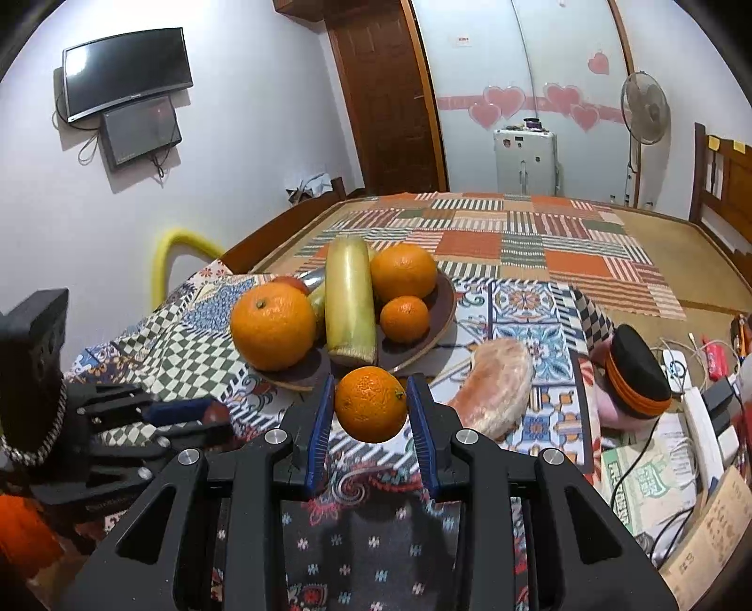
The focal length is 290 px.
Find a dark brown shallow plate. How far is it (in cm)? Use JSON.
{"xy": [314, 361], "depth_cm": 22.8}
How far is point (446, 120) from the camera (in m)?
1.640
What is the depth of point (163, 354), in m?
0.291
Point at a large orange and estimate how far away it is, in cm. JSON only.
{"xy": [272, 321], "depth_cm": 18.7}
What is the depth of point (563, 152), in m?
1.396
